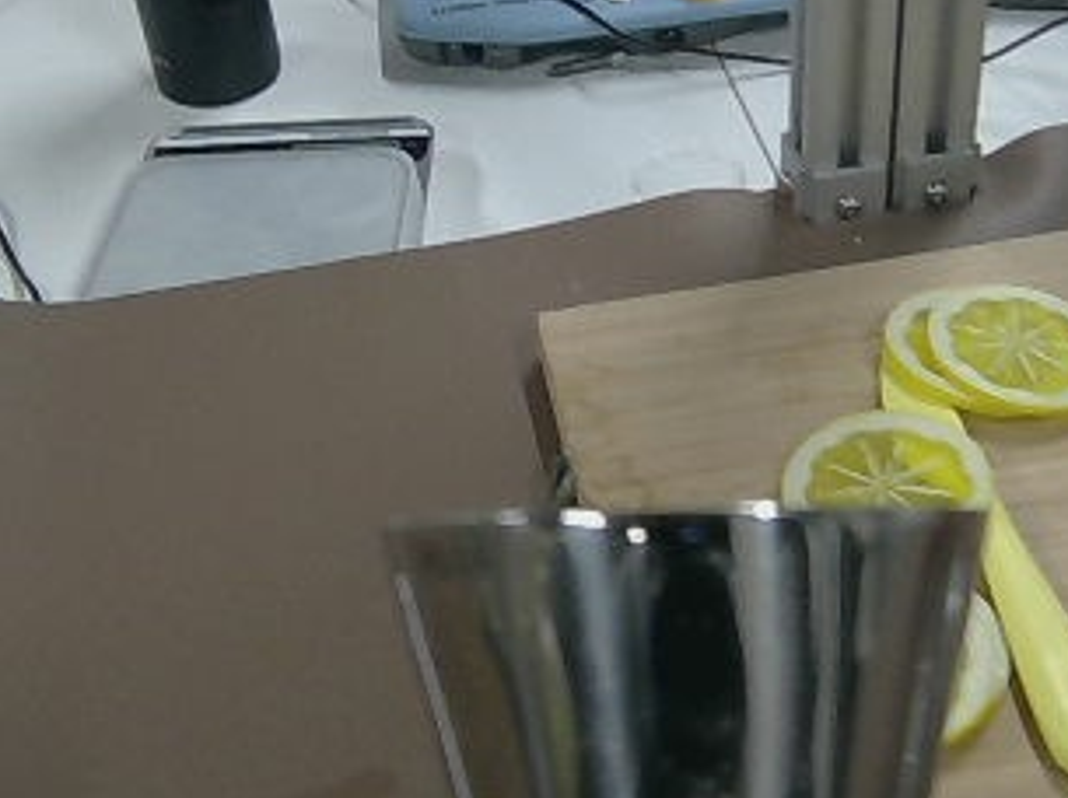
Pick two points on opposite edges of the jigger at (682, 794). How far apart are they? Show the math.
True size: about 3.7 cm
Edge pixels: (453, 794), (929, 794)
Size in the image = 929 - 453 = 476 px
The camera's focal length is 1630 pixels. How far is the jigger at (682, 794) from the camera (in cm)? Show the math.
Depth = focal length * true size / size in the image = 1630 * 3.7 / 476 = 12.7 cm
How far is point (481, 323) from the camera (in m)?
0.569
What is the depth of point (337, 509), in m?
0.504
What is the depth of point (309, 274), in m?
0.597
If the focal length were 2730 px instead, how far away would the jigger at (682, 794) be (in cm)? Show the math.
Depth = focal length * true size / size in the image = 2730 * 3.7 / 476 = 21.2 cm
